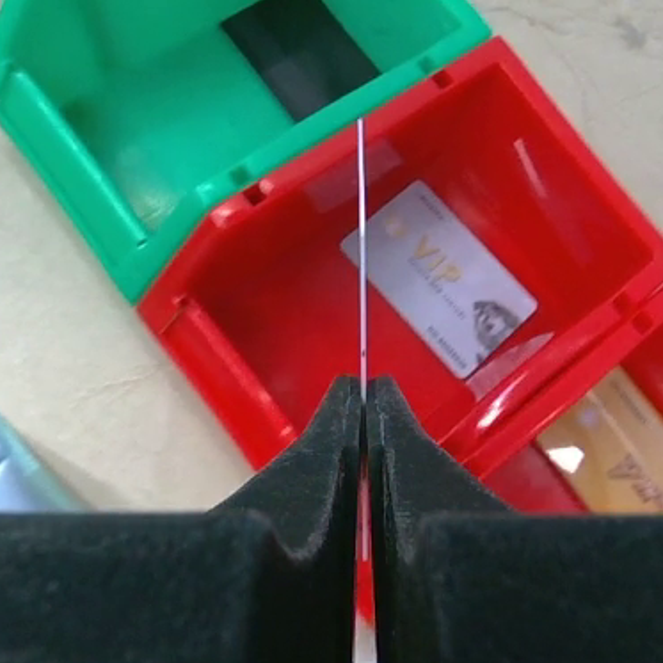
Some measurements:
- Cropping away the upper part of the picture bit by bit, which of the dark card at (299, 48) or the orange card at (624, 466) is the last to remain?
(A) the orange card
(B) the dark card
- (A)
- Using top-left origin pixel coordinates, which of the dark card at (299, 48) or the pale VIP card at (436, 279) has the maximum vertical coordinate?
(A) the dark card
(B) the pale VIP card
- (B)
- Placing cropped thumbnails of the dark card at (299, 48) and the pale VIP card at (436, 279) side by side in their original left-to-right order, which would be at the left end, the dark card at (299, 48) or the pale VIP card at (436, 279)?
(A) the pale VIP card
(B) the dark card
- (B)
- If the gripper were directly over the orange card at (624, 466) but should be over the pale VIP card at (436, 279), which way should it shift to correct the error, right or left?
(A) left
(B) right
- (A)
